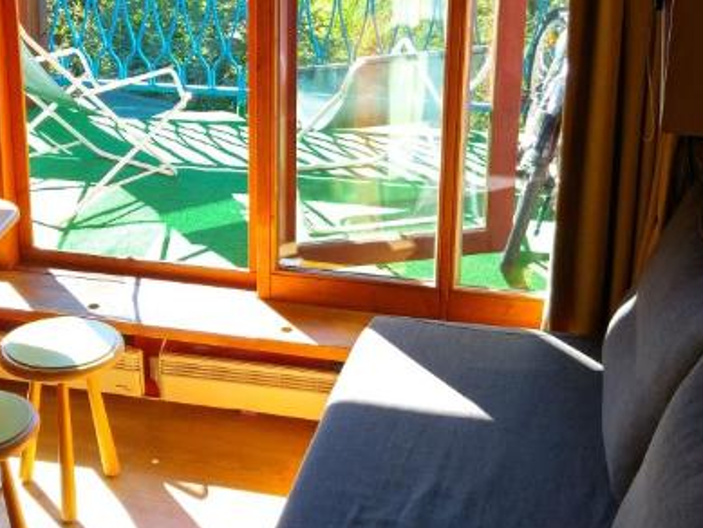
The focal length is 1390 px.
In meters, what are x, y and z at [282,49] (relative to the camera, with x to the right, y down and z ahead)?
(-0.20, -0.64, 4.15)

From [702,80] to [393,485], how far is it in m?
1.60

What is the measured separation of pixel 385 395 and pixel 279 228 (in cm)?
99

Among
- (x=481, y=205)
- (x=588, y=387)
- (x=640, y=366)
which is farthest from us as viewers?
(x=481, y=205)

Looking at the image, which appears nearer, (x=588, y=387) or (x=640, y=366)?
(x=640, y=366)

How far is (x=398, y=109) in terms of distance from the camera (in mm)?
4155

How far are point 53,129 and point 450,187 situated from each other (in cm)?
147

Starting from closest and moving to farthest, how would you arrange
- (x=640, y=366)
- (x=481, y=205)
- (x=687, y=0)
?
(x=687, y=0), (x=640, y=366), (x=481, y=205)

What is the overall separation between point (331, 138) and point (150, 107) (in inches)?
43.2

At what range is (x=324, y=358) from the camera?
418 cm

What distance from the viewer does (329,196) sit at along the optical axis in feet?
14.2

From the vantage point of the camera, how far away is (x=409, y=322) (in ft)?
12.9

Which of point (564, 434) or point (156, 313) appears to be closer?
point (564, 434)

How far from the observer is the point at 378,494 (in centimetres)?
308

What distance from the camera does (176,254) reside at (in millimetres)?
4671

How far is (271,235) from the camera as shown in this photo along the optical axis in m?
4.33

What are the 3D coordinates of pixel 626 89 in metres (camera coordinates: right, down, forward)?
(0.70, -0.45, 3.74)

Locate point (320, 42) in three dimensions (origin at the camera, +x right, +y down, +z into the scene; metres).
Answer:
(-0.09, -0.65, 4.11)

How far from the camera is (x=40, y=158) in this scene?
187 inches

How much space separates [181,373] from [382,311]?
640mm

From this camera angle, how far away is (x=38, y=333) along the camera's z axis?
151 inches

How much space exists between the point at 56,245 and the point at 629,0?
2.04 meters

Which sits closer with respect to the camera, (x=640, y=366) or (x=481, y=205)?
(x=640, y=366)
